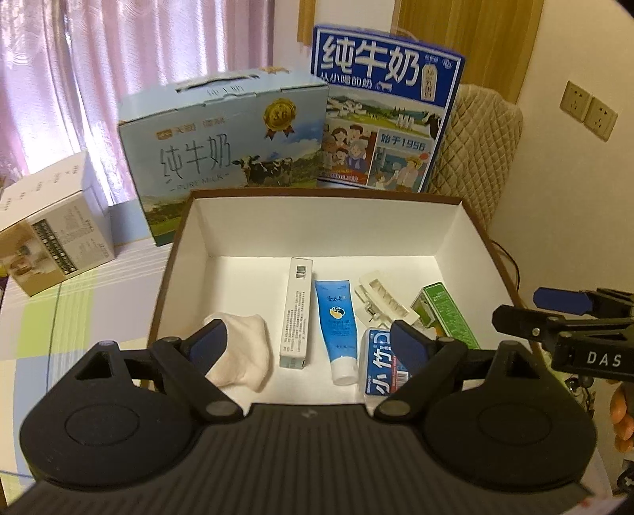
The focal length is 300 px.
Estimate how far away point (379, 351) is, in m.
0.29
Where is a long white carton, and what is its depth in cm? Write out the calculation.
Location: (295, 313)
Endpoints: (284, 312), (309, 314)
Apparent size = sqrt((309 - 284)^2 + (314 - 312)^2) = 25 px
True size: about 2.7 cm
Depth = focal length * true size / apparent size = 300 * 2.7 / 25 = 32.4 cm
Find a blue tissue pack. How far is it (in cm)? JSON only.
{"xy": [380, 369], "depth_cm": 27.7}
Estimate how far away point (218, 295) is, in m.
0.36
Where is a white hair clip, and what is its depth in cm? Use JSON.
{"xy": [386, 303], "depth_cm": 33.6}
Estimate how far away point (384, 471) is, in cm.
4.1
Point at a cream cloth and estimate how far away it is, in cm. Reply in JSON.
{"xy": [246, 349], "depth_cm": 28.1}
